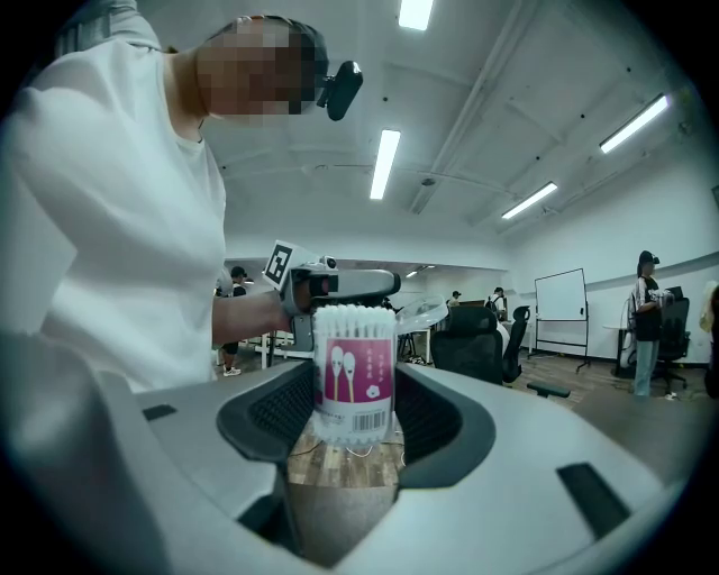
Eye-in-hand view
So how far away from us is the spot at (480, 294) in this picture? I'd say 4.92 meters.
How far is the spot at (415, 271) located from the spot at (480, 294)? Around 2.40 meters, point to point.
Tell me the distance between the camera and the spot at (484, 256). It's about 3.82 meters away.
The spot at (465, 215) or the spot at (478, 290), farther from camera? The more distant is the spot at (478, 290).
How far off is the spot at (409, 244) from whoever took this picture? 3.80 meters, roughly.
does the spot at (255, 147) sit further than 1.4 meters away from the lens Yes.
How far away does the spot at (415, 271) sit from the point where this was shot? Around 5.97 meters.
